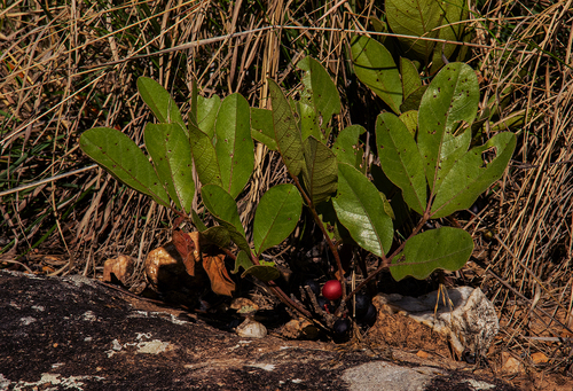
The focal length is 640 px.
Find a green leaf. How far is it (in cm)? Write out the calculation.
Pixel: (446, 119)
Edge pixels: (431, 189), (460, 63)
Apparent size = √((460 - 431)² + (189 - 63)²) = 129 px
Physical size ≈ 7.9 cm
Distance = focal length × physical size / apparent size = 640 × 7.9 / 129 = 39.2 cm
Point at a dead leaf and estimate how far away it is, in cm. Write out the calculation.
Pixel: (186, 249)
Edge pixels: (179, 229), (194, 275)
Apparent size = √((194 - 179)² + (275 - 229)²) = 48 px
Physical size ≈ 2.9 cm
Distance = focal length × physical size / apparent size = 640 × 2.9 / 48 = 38.7 cm
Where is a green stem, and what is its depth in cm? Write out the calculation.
Pixel: (324, 234)
Edge pixels: (291, 174), (345, 298)
Apparent size = √((345 - 291)² + (298 - 174)²) = 135 px
Physical size ≈ 8.4 cm
Distance = focal length × physical size / apparent size = 640 × 8.4 / 135 = 39.8 cm
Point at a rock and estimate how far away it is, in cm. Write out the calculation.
Pixel: (450, 318)
Edge pixels: (376, 296), (499, 329)
Apparent size = √((499 - 376)² + (329 - 296)²) = 127 px
Physical size ≈ 8.5 cm
Distance = focal length × physical size / apparent size = 640 × 8.5 / 127 = 42.8 cm
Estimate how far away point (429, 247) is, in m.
0.361
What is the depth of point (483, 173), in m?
0.373
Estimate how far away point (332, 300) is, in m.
0.424
